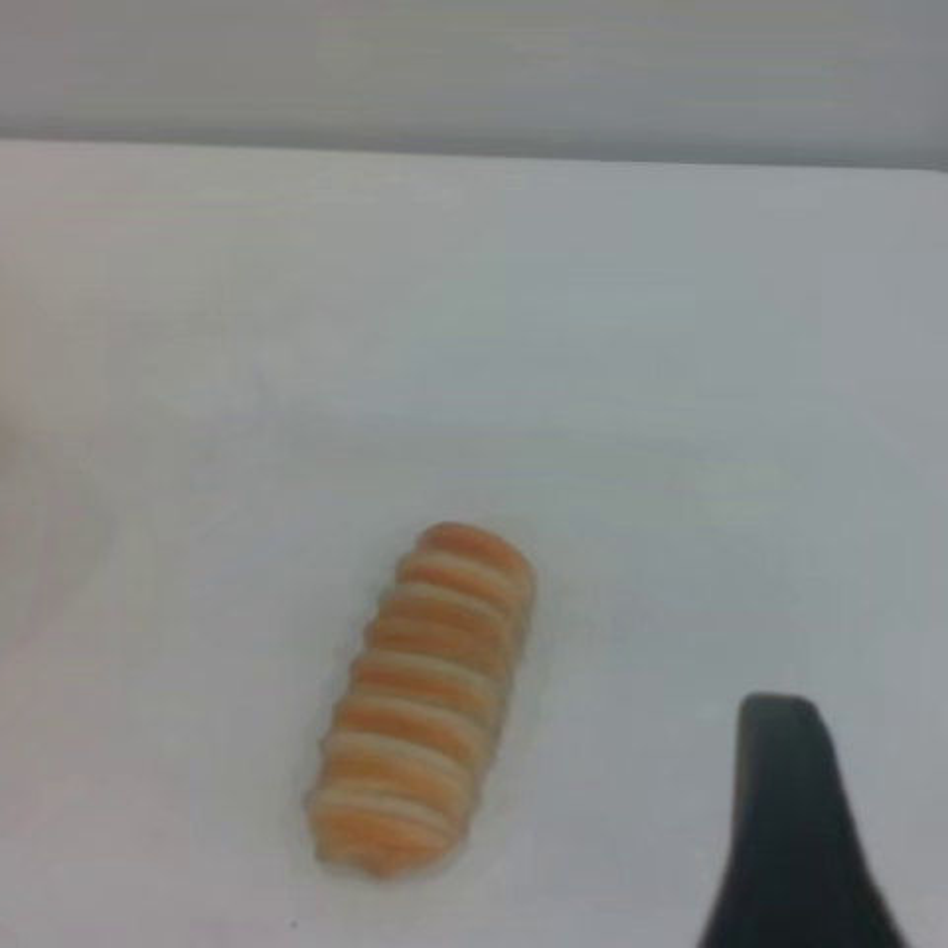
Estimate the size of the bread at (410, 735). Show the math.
True size ≈ 14.2 cm
Endpoints: (366, 870), (480, 529)
Apparent size = √((480 − 366)² + (870 − 529)²) = 360 px
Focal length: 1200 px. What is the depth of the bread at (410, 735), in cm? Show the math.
Distance = focal length × true size / apparent size = 1200 × 14.2 / 360 = 47.3 cm
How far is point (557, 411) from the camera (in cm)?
59.0
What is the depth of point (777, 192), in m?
0.687
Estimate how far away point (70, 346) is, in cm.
59.2
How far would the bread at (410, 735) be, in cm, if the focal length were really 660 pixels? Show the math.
Distance = focal length × true size / apparent size = 660 × 14.2 / 360 = 26.0 cm
